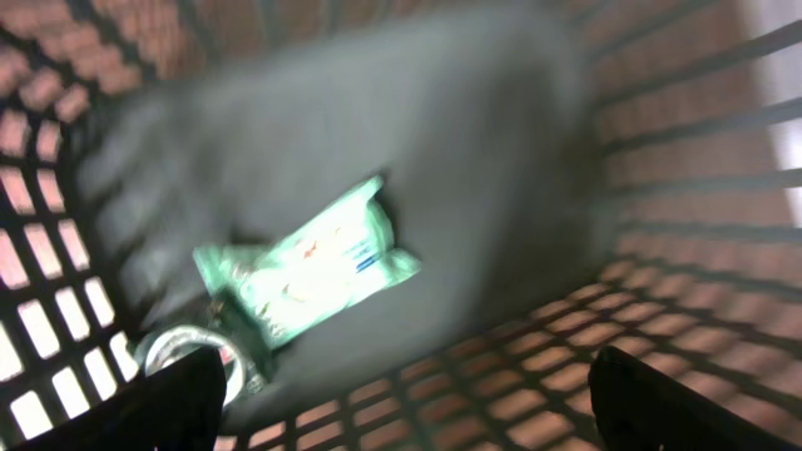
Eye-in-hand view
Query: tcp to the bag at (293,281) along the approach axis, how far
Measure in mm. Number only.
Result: 146
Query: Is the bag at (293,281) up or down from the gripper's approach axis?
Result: down
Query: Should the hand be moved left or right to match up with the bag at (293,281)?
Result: left
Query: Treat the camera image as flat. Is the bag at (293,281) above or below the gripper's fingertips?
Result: above
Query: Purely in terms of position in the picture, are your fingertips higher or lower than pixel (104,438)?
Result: higher
